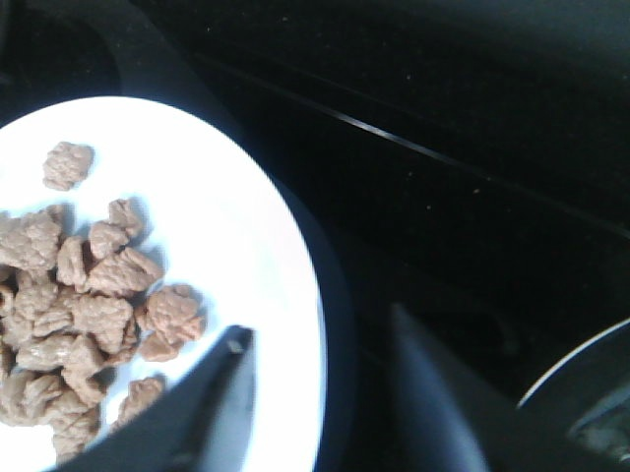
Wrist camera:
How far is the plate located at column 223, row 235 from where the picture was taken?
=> Roughly 17.4 centimetres
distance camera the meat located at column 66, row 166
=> Roughly 19.5 centimetres
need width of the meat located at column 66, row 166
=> Roughly 1.7 centimetres
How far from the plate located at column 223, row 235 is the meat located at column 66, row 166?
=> Roughly 7.4 centimetres
